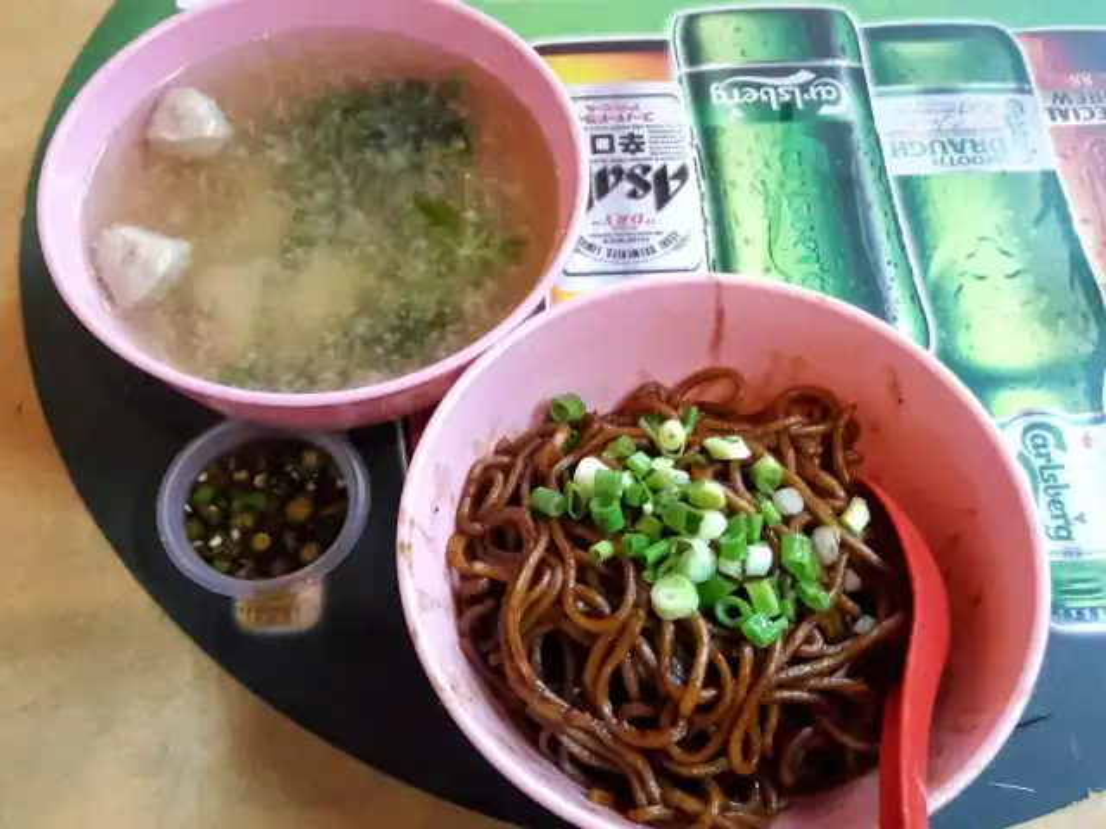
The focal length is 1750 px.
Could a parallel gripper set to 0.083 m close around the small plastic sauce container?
Yes.
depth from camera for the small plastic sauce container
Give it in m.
0.466 m.
